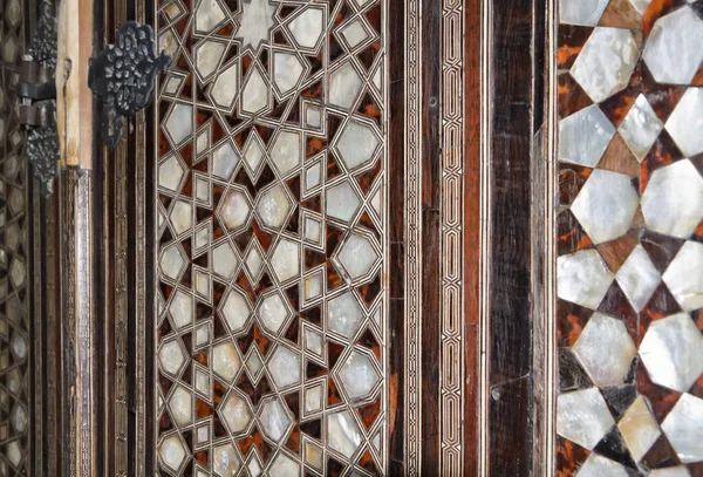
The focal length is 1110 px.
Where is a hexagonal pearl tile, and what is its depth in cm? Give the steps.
Pixel: (606, 205)
Edge pixels: (595, 243), (615, 172)
Span in pixels = √((615 − 595)² + (243 − 172)²) = 74 px
True span ≈ 4.0 cm
Distance = focal length × true span ÷ span in pixels = 1110 × 4.0 ÷ 74 = 60.0 cm
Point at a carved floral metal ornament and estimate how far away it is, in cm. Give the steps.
Pixel: (125, 76)
Edge pixels: (106, 143), (142, 25)
Span in pixels = √((142 − 106)² + (143 − 25)²) = 123 px
True span ≈ 9.9 cm
Distance = focal length × true span ÷ span in pixels = 1110 × 9.9 ÷ 123 = 89.3 cm
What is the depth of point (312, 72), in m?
0.737
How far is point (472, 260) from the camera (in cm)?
64.8
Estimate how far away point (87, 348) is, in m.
0.922
